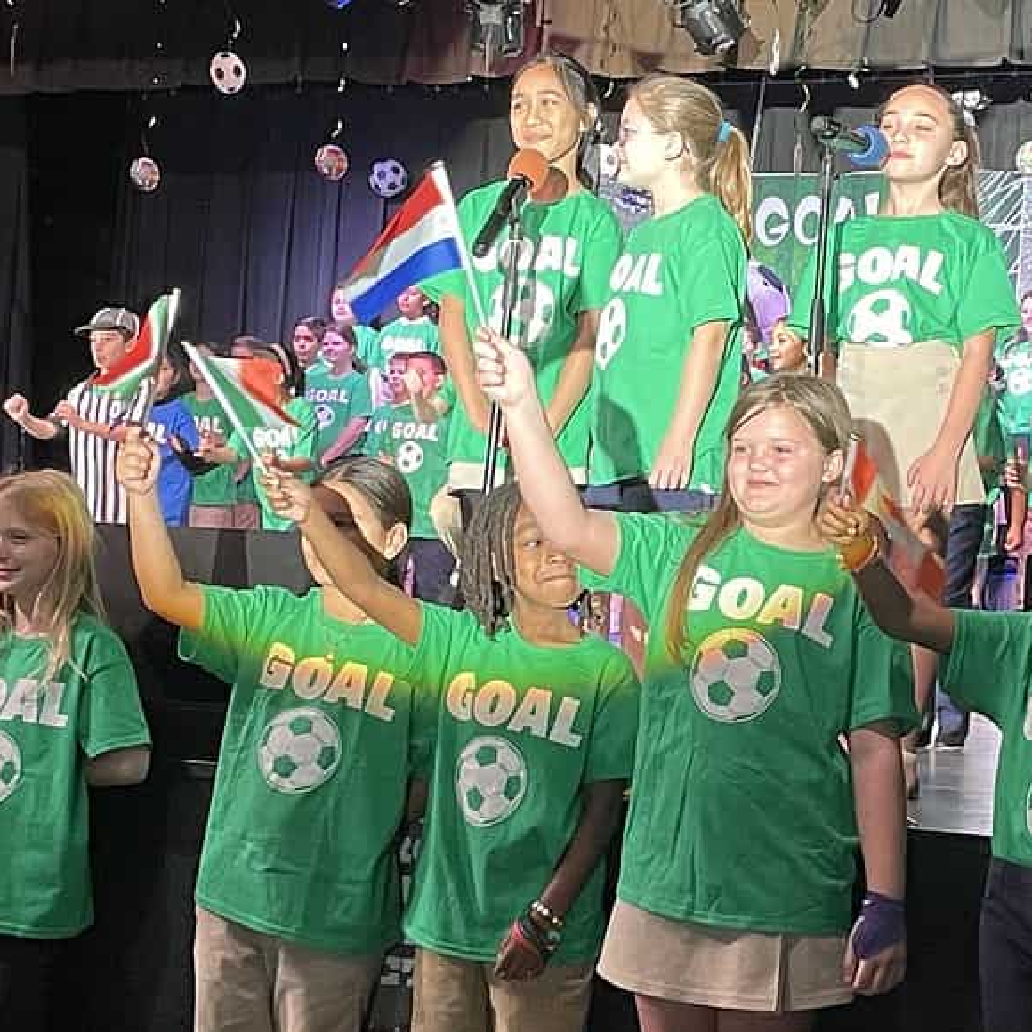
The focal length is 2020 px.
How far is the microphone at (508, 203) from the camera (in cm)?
382.4
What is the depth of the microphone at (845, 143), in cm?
413.3
